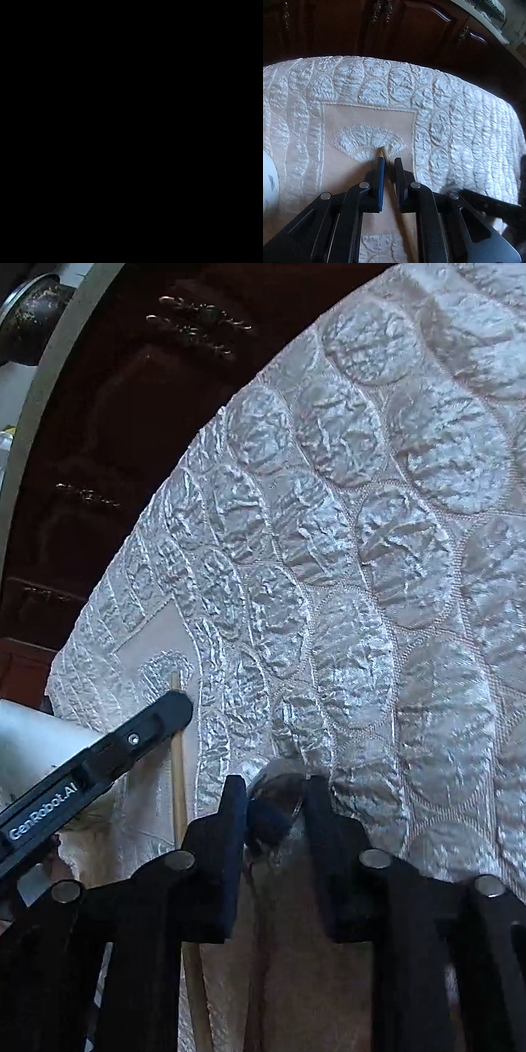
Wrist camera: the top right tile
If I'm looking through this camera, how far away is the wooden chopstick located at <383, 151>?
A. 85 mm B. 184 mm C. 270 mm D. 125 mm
D.
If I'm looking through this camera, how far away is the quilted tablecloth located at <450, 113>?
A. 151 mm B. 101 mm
A.
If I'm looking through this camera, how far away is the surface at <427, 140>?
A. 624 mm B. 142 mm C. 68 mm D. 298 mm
B.
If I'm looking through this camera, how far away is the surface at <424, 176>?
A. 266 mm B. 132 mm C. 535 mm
B.
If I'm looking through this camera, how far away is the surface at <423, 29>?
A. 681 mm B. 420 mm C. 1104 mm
B.
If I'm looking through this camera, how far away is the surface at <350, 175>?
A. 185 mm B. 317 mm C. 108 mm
C.
